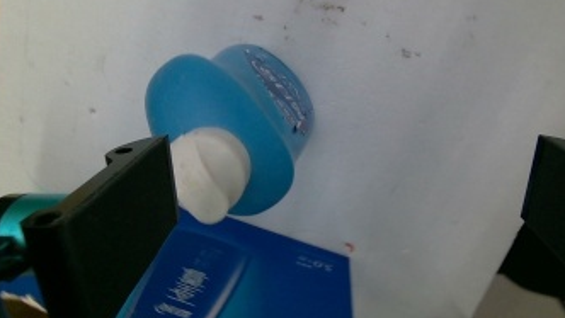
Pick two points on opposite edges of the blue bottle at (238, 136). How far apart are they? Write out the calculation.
Real span ≈ 7.3 cm
Edges: (208, 61), (267, 207)
Span in pixels = sqrt((267 - 208)^2 + (207 - 61)^2) = 157 px
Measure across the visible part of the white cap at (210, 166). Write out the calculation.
Real span ≈ 3.4 cm
Edges: (206, 129), (218, 220)
Span in pixels = sqrt((218 - 206)^2 + (220 - 129)^2) = 92 px
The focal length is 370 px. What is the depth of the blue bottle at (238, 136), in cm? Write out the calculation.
Distance = focal length * real span / span in pixels = 370 * 7.3 / 157 = 17.2 cm
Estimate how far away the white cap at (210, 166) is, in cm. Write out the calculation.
Distance = focal length * real span / span in pixels = 370 * 3.4 / 92 = 13.7 cm
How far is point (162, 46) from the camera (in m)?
0.314
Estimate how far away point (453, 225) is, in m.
0.350
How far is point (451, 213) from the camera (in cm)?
34.6
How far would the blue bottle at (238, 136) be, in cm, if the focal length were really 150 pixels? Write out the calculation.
Distance = focal length * real span / span in pixels = 150 * 7.3 / 157 = 7.0 cm
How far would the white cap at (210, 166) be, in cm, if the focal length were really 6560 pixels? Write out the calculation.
Distance = focal length * real span / span in pixels = 6560 * 3.4 / 92 = 242.4 cm
